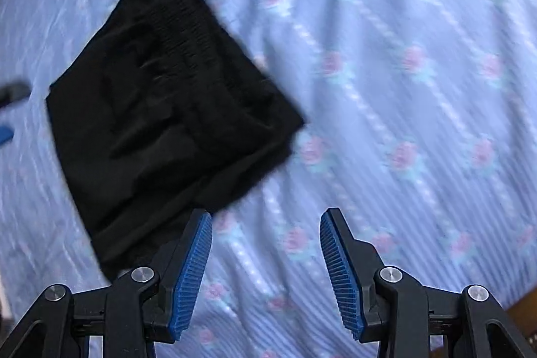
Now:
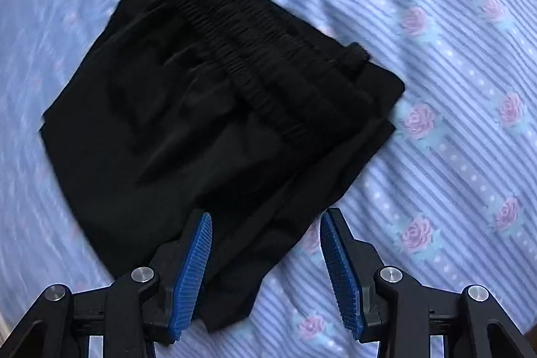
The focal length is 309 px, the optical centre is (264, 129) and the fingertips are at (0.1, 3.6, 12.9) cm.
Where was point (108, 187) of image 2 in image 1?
[89, 155]
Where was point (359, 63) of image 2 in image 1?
[268, 96]
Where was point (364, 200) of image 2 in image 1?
[261, 202]
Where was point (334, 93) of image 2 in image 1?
[235, 120]
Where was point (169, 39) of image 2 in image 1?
[145, 48]
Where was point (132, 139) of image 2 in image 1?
[111, 122]
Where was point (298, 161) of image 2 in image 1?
[210, 164]
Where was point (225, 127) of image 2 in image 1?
[166, 129]
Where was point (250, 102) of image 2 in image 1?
[181, 115]
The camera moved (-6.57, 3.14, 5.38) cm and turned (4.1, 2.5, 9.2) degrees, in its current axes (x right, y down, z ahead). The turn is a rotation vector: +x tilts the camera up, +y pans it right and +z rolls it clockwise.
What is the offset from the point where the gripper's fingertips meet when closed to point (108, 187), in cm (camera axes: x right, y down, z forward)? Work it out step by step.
Same point in image 1: (89, 155)
Lens distortion: too large to triangulate
Depth ≈ 24.2 cm
Right of the camera ≈ -13.6 cm
Down from the camera ≈ 5.0 cm
Offset = (right, down, depth) - fingertips = (-13.6, 5.0, 24.2) - (0.1, 3.6, 12.9) = (-13.7, 1.4, 11.3) cm
Is that point where the fingertips would close? no
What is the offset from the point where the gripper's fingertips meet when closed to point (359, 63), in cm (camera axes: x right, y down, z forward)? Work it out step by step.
Same point in image 1: (268, 96)
Lens distortion: small
Without the rotation = (268, 96) rotated by (-4.1, -2.5, -9.2) degrees = (251, 119)
Disparity in x = 251 - 359 = -108 px
Pixels from centre = 251 - 264 = -13 px
Depth = (focal length * move right - pixels from centre * move ahead) / disparity = (309 * (-6.57) - (-13) * 5.38) / (-108) = (-2030.13 - (-69.94)) / (-108) = -1960.19 / (-108) = 18.1 cm
Right of the camera ≈ 5.9 cm
Down from the camera ≈ -4.1 cm
Offset = (right, down, depth) - fingertips = (5.9, -4.1, 18.1) - (0.1, 3.6, 12.9) = (5.8, -7.7, 5.2) cm
Is that point where the fingertips would close? no
